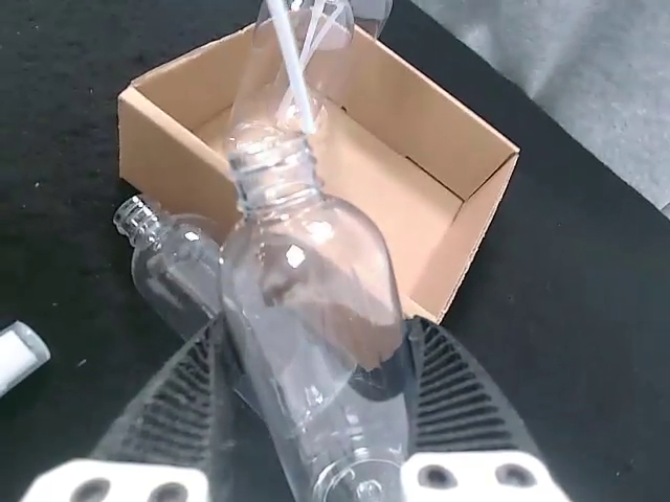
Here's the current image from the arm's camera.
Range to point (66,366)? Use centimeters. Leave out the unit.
17.4
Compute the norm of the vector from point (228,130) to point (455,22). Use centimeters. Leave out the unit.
24.7
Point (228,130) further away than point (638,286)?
No
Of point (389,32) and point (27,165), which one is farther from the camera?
point (389,32)
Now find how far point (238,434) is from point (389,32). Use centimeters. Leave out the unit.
31.0
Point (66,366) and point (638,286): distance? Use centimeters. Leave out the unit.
34.1
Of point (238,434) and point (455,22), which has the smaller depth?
point (238,434)
